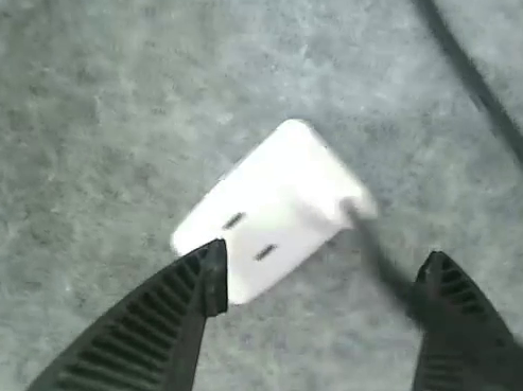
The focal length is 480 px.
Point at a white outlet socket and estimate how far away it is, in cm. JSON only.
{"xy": [275, 201], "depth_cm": 14.0}
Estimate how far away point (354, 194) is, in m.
0.14
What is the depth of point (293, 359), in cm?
15.6
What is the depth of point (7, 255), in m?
0.15
